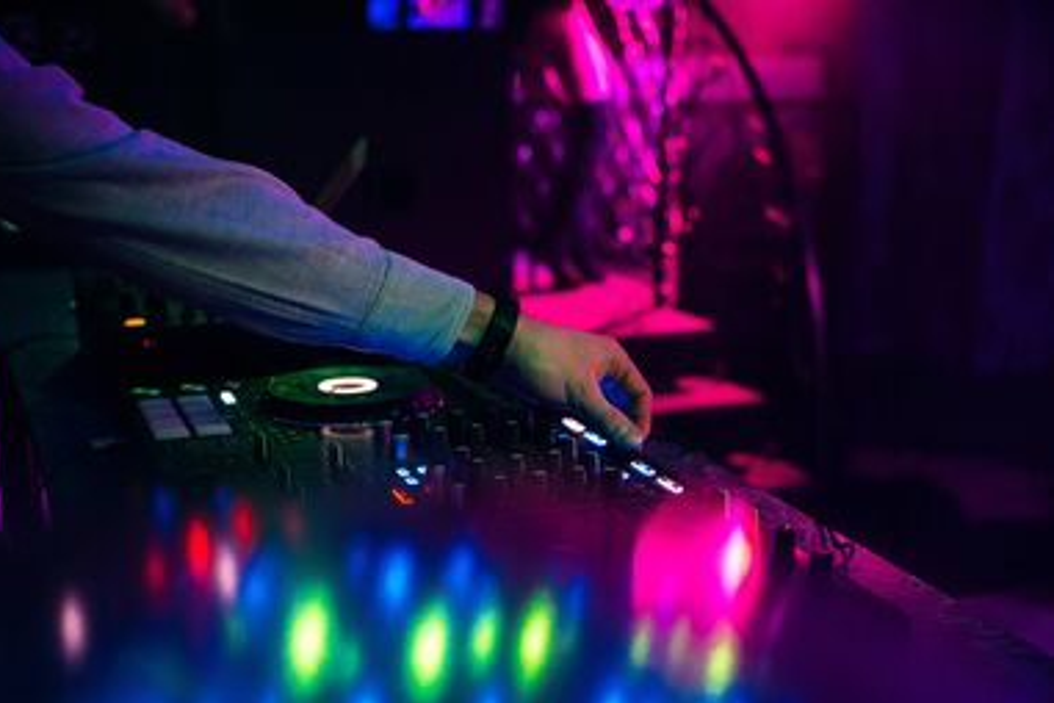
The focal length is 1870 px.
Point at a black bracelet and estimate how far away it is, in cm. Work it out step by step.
Pixel: (493, 341)
Opposite edges: (477, 380), (513, 300)
Apparent size = sqrt((513 - 477)^2 + (380 - 300)^2) = 88 px
Actual size: about 6.5 cm
Distance from the camera = focal length * actual size / apparent size = 1870 * 6.5 / 88 = 138.1 cm
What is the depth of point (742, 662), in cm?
103.1
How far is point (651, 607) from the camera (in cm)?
109.2
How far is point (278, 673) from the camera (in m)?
1.012
